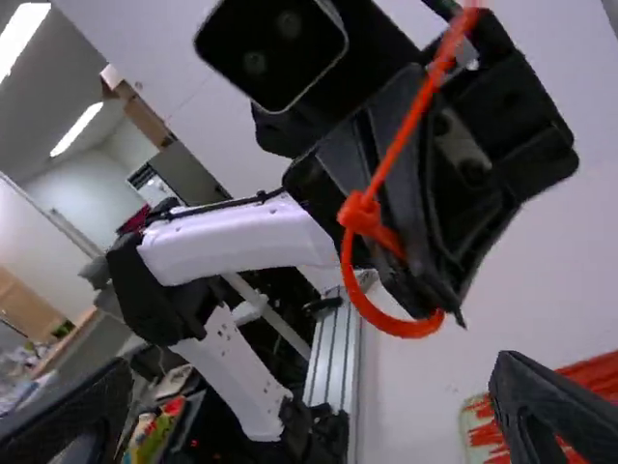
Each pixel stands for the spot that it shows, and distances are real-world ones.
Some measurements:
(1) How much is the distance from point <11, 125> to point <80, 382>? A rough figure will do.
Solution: 4.7 m
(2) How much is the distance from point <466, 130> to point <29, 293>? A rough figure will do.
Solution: 4.4 m
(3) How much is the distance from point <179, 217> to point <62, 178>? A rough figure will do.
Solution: 5.0 m
